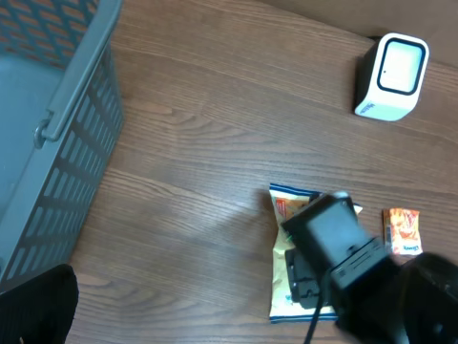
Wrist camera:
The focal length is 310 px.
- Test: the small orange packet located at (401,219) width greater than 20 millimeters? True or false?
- True.
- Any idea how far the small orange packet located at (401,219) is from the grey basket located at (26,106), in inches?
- About 24.6 inches, straight-line.
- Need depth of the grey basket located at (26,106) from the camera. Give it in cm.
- 47.3 centimeters, roughly.
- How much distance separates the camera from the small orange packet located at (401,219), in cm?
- It's roughly 51.1 centimeters from the lens.
